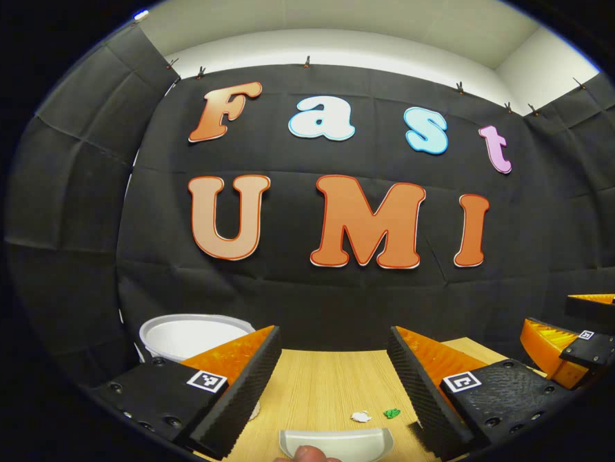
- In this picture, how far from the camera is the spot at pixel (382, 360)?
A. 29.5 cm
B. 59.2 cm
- B. 59.2 cm
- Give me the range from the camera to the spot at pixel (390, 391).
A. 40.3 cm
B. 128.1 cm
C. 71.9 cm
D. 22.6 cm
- A. 40.3 cm
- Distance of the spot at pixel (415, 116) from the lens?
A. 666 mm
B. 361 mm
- A. 666 mm
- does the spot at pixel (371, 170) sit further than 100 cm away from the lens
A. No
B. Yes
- A. No
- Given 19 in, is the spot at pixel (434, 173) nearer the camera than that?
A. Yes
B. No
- B. No
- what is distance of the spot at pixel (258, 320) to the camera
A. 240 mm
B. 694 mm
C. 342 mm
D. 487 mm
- B. 694 mm
